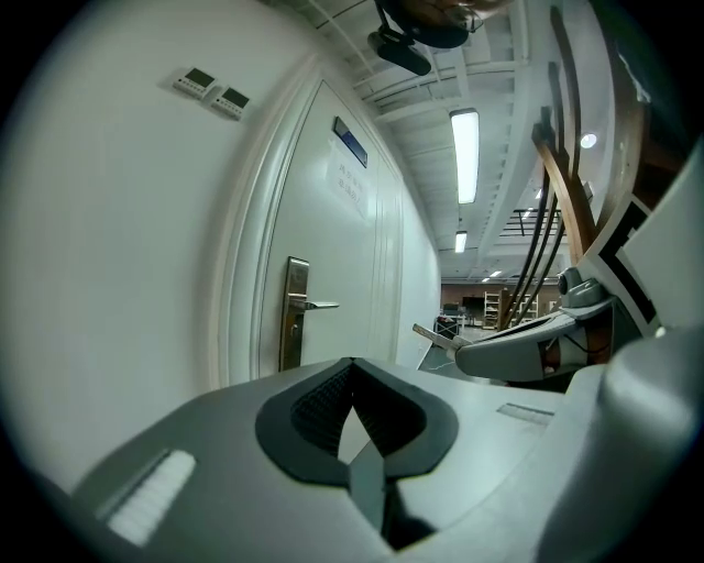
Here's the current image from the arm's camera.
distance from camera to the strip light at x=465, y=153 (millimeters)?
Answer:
947
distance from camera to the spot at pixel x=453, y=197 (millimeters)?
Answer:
1991
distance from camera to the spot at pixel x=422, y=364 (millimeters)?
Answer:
2258
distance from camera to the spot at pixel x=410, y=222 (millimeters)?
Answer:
1489
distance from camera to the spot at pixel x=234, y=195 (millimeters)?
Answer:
285
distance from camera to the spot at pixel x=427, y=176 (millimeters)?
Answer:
1706
